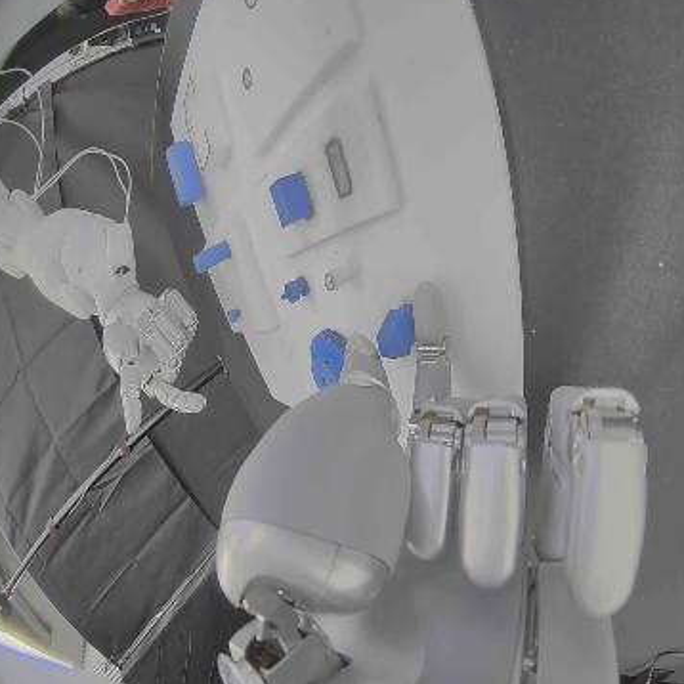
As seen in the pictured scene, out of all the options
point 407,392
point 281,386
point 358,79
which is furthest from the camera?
point 281,386

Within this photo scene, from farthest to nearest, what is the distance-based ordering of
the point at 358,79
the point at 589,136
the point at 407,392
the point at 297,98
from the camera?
the point at 407,392 → the point at 297,98 → the point at 358,79 → the point at 589,136

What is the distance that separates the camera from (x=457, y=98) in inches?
3.14

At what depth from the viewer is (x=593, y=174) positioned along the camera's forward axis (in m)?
0.057

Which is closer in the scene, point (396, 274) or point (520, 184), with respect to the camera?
point (520, 184)

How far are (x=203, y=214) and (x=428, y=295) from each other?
344 millimetres

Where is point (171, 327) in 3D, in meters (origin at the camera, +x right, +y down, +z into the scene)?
(-0.215, -0.018, 0.295)

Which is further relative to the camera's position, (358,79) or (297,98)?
(297,98)

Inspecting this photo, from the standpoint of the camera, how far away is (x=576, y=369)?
8.5 centimetres

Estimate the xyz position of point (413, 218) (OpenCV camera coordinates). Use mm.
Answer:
(33, -48, 117)

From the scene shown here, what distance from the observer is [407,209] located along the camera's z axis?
11.8 cm

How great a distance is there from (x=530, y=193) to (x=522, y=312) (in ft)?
0.136

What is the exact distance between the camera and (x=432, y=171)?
10.1cm

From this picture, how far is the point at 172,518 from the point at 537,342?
135.0 centimetres

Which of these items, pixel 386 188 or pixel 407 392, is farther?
pixel 407 392

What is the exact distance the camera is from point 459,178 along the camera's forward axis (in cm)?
9.3

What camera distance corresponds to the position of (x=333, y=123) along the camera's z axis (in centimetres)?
11.8

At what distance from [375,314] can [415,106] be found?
0.099 m

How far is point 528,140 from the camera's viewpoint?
7.1 centimetres

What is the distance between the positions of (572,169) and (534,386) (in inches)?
3.26

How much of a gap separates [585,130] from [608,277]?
0.149ft

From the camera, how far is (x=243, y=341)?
444mm

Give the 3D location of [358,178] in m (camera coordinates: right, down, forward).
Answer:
(0.006, -0.066, 0.122)
